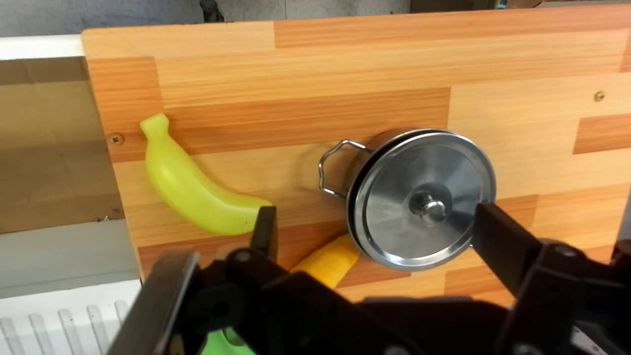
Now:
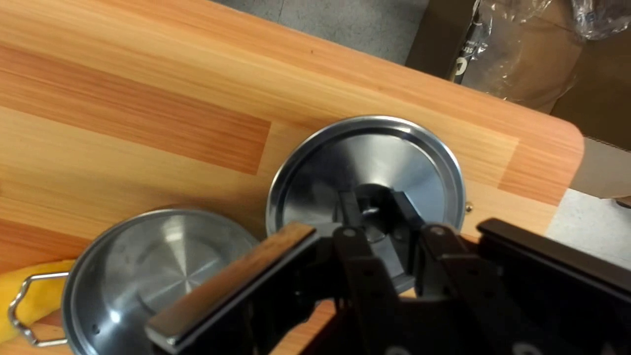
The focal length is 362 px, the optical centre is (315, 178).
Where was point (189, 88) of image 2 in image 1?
[389, 85]
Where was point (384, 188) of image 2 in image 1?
moved
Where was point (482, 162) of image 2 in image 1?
[605, 57]
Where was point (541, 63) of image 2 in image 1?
out of view
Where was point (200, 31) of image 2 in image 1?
[390, 39]
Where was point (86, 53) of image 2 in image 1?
[315, 88]
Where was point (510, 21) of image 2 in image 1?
out of view
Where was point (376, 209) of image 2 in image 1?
on the gripper
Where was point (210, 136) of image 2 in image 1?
[410, 114]
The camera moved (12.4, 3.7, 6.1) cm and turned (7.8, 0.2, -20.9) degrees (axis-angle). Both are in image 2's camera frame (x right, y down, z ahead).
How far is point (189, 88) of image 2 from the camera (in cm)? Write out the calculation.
Match in image 1: (389, 85)
Lens distortion: small
Without the rotation = (389, 85) rotated by (-7.8, -0.2, 20.9) degrees = (405, 166)
Disparity in x = 405 − 189 = 216 px
Pixels from centre = 405 − 315 = 90 px
Depth = (focal length × move right − pixels from centre × move ahead) / disparity = (362 × 12.4 − 90 × 6.1) / 216 = (4488.8 − 549) / 216 = 3939.8 / 216 = 18.2 cm
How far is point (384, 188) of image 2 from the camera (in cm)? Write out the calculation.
Match in image 1: it moved, so can't triangulate
Estimated depth ≈ 16.9 cm
